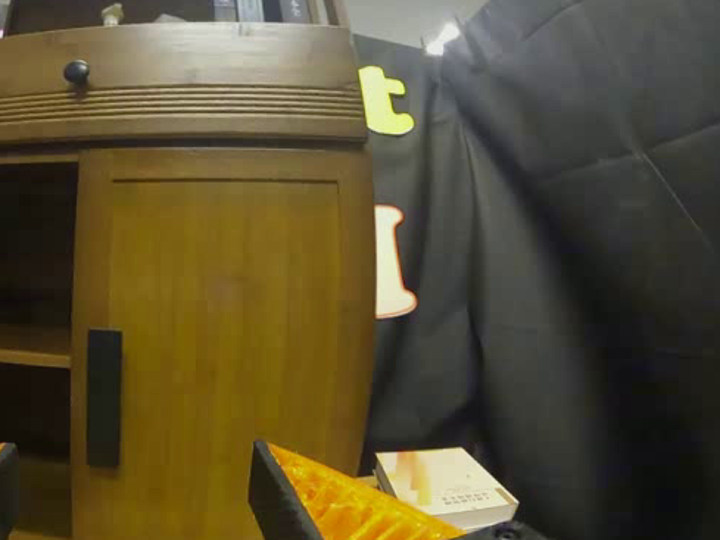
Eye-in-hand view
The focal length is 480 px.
(1) Say which is nearer to the lens: the small box at column 446, row 484 or the shoe cabinet at column 117, row 109.
Solution: The shoe cabinet is closer to the camera.
(2) What distance is pixel column 301, row 64 from the camera at?
Solution: 423 mm from the camera.
(3) farther from camera: pixel column 523, row 240 or pixel column 306, row 111?
Solution: Pixel column 523, row 240, it's more distant.
(4) Can you estimate how far the small box at column 446, row 484 is from the shoe cabinet at column 117, row 109?
Solution: It comes to 695 mm.
(5) Given pixel column 399, row 119 and pixel column 44, row 521, return the one farther from the camera.
Solution: Pixel column 399, row 119 is further.
(6) What's the depth of pixel column 16, row 221 in this frame?
Solution: It's 593 mm away.
(7) Guess how far pixel column 432, row 399 is from the lens.
Solution: The camera is 1160 mm from pixel column 432, row 399.
